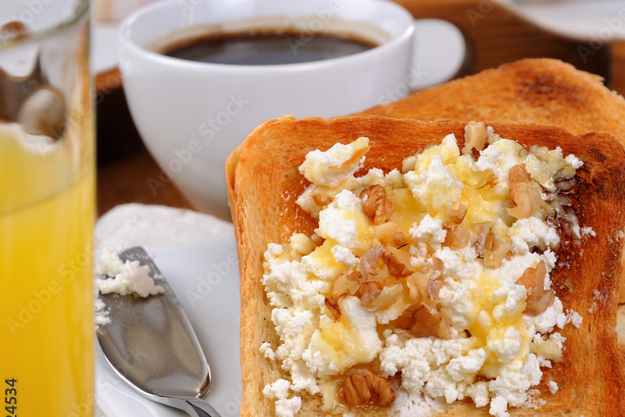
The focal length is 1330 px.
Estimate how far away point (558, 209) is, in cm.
34.1
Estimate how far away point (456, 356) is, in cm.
31.1
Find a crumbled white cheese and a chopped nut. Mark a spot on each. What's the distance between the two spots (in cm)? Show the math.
Crumbled white cheese: at (454, 284), depth ≈ 31.4 cm
Chopped nut: at (366, 389), depth ≈ 31.5 cm
Gap in the image plane ≈ 3.2 cm
Depth gap = 31.5 - 31.4 = 0.1 cm
Straight-line distance = sqrt(gap in the image plane^2 + depth gap^2) = sqrt(3.2^2 + 0.1^2) = 3.2 cm
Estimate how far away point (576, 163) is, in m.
0.34
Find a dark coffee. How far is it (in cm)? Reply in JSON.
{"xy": [266, 48], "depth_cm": 45.8}
